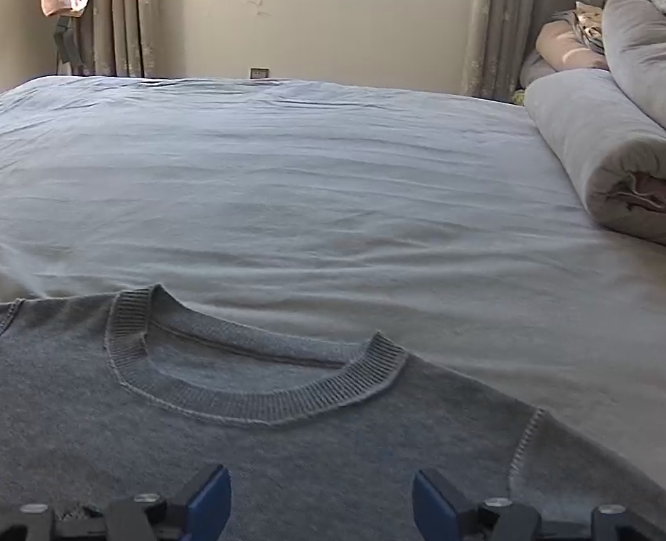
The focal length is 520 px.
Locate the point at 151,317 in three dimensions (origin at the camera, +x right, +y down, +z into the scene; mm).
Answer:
(-122, 30, 335)

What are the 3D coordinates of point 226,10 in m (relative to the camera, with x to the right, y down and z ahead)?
(-0.468, -1.209, 2.133)

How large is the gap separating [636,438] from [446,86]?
2125 mm

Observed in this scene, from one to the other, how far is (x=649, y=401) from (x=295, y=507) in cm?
24.3

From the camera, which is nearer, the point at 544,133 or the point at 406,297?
the point at 406,297

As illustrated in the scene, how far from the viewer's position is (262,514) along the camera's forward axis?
0.690ft

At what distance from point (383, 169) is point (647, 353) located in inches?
15.88

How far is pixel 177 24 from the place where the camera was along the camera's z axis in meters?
2.18

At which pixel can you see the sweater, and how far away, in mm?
[287, 446], 247 mm

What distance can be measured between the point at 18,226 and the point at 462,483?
49.0 cm

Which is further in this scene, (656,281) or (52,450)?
(656,281)

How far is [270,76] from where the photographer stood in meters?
2.25

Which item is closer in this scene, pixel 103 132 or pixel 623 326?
pixel 623 326

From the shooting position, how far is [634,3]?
0.76 m

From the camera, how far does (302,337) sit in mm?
333

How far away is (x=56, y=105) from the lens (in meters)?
1.07

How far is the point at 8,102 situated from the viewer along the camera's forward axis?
1132mm

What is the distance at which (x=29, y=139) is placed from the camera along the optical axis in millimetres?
810
